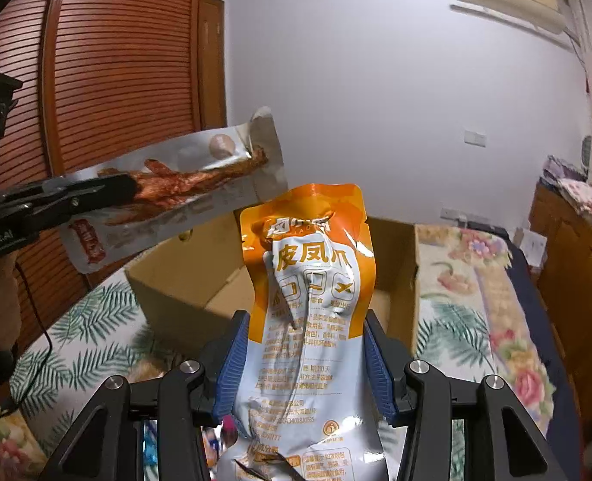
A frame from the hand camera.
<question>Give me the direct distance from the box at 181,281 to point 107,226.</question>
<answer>roughly 216mm</answer>
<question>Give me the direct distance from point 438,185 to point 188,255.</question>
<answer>roughly 1888mm</answer>
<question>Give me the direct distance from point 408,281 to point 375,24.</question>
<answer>roughly 1923mm</answer>
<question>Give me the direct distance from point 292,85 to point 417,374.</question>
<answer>roughly 2101mm</answer>
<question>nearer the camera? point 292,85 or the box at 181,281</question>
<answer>the box at 181,281</answer>
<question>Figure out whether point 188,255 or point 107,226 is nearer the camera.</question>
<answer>point 107,226</answer>
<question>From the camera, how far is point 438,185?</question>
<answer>roughly 1744mm</answer>
